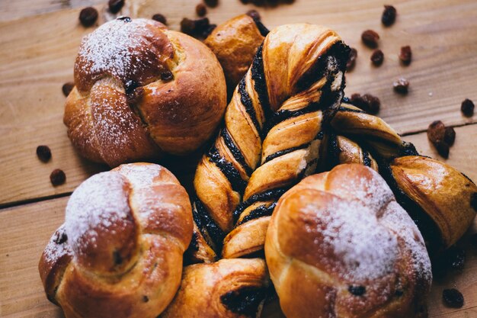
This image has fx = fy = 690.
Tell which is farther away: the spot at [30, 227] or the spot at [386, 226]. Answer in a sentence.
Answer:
Given the spot at [30, 227] and the spot at [386, 226], the farther one from the lens is the spot at [30, 227].
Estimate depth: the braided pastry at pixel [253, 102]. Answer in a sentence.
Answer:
The braided pastry at pixel [253, 102] sits 14.1 inches from the camera.
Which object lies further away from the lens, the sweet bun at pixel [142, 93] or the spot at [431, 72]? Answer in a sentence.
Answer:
Measured from the camera, the farther of the sweet bun at pixel [142, 93] and the spot at [431, 72] is the spot at [431, 72].
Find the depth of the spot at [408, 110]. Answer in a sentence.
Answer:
The distance from the camera to the spot at [408, 110] is 15.8 inches.
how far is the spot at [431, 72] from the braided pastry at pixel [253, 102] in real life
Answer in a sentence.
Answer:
Measured in 3D, the distance from the braided pastry at pixel [253, 102] to the spot at [431, 72] is 4.7 inches.
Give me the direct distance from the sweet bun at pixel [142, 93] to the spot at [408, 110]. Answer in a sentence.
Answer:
The distance of the sweet bun at pixel [142, 93] from the spot at [408, 110] is about 6.1 inches.
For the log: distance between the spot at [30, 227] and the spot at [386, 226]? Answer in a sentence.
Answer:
The 3D distance between the spot at [30, 227] and the spot at [386, 226] comes to 7.8 inches.
